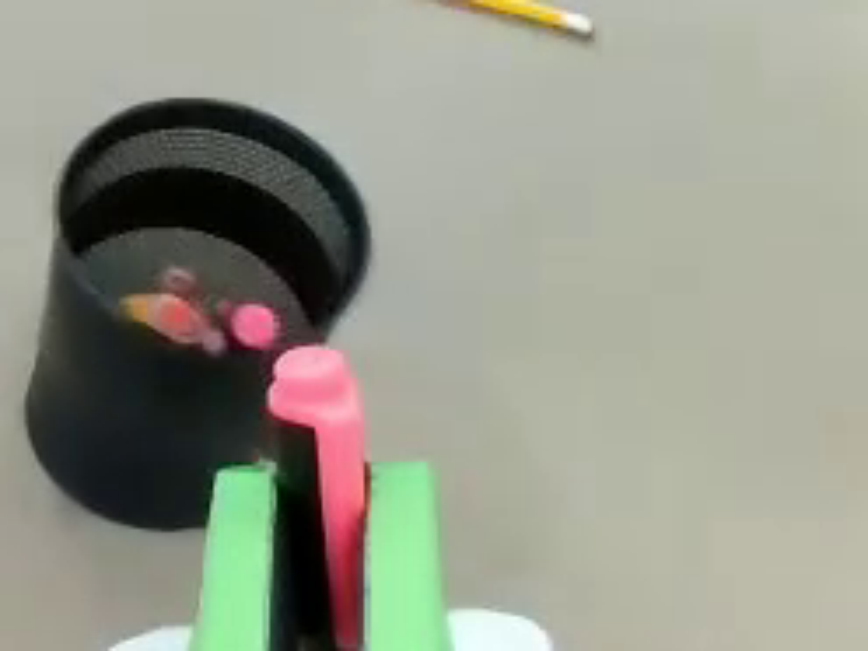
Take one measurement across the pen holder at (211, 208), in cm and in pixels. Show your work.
True size: about 12.5 cm
Opposite edges: (75, 498), (266, 116)
Size in the image = sqrt((266 - 75)^2 + (498 - 116)^2) = 427 px
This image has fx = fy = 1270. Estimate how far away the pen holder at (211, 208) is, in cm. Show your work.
Distance from the camera = focal length * true size / size in the image = 1270 * 12.5 / 427 = 37.2 cm
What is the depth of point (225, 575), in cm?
13.0
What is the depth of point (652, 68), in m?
0.57
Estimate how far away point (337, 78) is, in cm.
51.3
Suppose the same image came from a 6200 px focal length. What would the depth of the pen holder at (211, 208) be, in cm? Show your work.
Distance from the camera = focal length * true size / size in the image = 6200 * 12.5 / 427 = 181.5 cm
